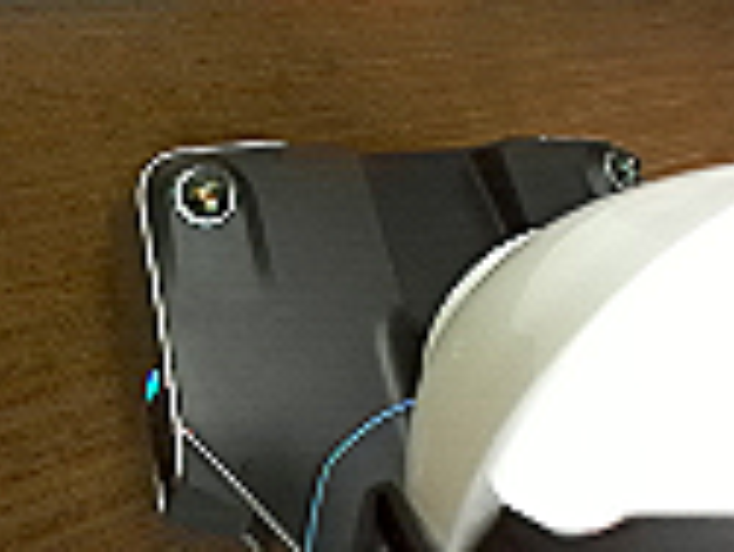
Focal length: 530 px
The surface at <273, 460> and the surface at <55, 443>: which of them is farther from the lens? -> surface at <55, 443>
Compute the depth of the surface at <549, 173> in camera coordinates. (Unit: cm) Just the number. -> 67.4
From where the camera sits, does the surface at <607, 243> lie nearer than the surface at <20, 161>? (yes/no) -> Yes
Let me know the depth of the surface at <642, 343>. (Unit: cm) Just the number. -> 13.4
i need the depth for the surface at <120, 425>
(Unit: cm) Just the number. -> 65.6
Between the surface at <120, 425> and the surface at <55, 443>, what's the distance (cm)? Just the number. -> 7.8
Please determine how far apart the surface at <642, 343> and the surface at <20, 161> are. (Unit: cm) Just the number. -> 79.2
